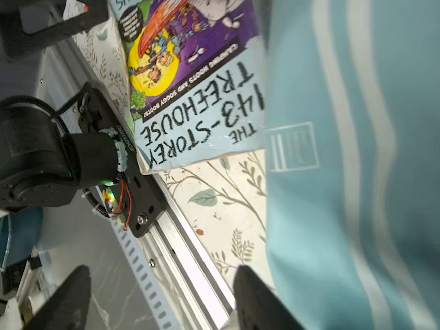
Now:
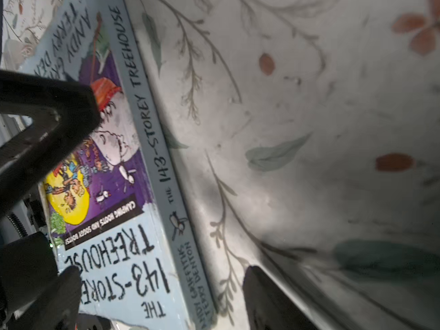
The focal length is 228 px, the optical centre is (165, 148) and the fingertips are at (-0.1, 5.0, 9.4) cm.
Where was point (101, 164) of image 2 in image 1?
[200, 25]
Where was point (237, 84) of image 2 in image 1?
out of view
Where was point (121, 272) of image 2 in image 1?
[208, 117]
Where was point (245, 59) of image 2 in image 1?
out of view
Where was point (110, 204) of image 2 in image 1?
[205, 58]
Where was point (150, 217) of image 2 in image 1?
[253, 50]
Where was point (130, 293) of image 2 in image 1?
[216, 130]
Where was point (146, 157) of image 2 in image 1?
out of view
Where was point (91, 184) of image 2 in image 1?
[184, 49]
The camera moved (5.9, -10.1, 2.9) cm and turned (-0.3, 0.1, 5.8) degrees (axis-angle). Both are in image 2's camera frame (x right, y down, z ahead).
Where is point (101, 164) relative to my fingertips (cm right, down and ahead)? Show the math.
In image 1: (200, 25)
Lens distortion: small
Corrected for the turn = (200, 25) rotated by (0.3, -0.1, -5.8) degrees = (187, 21)
Parallax in y = 21 - 164 = -143 px
Pixels from centre = 21 - 148 = -127 px
Depth = (focal length × move down - pixels from centre × move ahead) / parallax = (228 × (-10.1) - (-127) × 2.9) / (-143) = (-2302.8 - (-368.3)) / (-143) = -1934.5 / (-143) = 13.5 cm
Right of the camera = (x - centre x) × depth / focal length = (101 - 165) × 13.5 / 228 = -3.8 cm
Down from the camera = (y - centre y) × depth / focal length = (164 - 148) × 13.5 / 228 = 0.9 cm
Offset = (right, down, depth) - fingertips = (-3.8, 0.9, 13.5) - (-0.1, 5.0, 9.4) = (-3.7, -4.1, 4.1) cm
Between the fingers? no
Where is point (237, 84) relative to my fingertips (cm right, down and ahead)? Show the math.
In image 1: out of view, so can't triangulate
Estimated depth ≈ 9.7 cm
Right of the camera = (x - centre x) × depth / focal length = (237 - 165) × 9.7 / 228 = 3.1 cm
Down from the camera = (y - centre y) × depth / focal length = (84 - 148) × 9.7 / 228 = -2.7 cm
Offset = (right, down, depth) - fingertips = (3.1, -2.7, 9.7) - (-0.1, 5.0, 9.4) = (3.2, -7.7, 0.3) cm
Between the fingers? no
